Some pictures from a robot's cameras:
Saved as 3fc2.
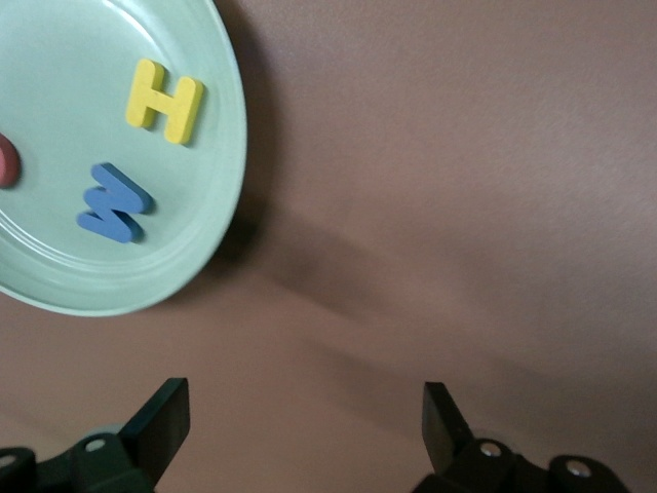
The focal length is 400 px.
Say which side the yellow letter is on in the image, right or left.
Left

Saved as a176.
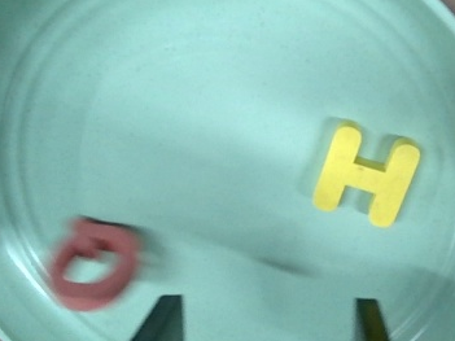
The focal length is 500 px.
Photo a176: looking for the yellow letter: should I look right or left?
Right

